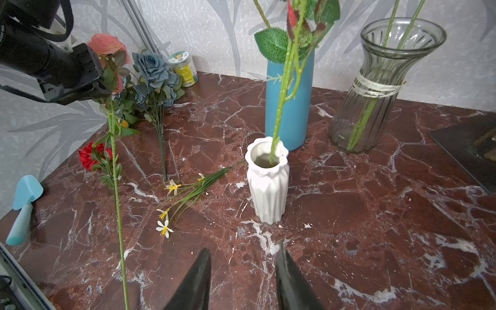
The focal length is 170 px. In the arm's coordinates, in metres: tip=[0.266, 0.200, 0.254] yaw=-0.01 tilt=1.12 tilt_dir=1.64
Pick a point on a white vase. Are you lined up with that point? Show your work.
White vase: at (267, 180)
Where the gripper would land if lowered straight down: (268, 285)
Offset right in the picture ≈ 0.016 m
Offset up in the picture ≈ 0.092 m
Picture right, in the arm's axes = (cos(yaw), sin(yaw)) = (cos(-0.01), sin(-0.01)) = (1.000, -0.010)
Picture up, in the arm's axes = (-sin(yaw), cos(yaw)) = (0.010, 1.000)
Move = offset right · picture right + offset up · picture up = 0.016 · (1.000, -0.010) + 0.092 · (0.010, 1.000) = (0.017, 0.092) m
Goal = tip + move = (0.266, 0.200) + (0.017, 0.092) = (0.283, 0.292) m
Distance to move = √(0.017² + 0.092²) = 0.094 m
Lined up (within 0.02 m)? 0.094 ≥ 0.02, so no
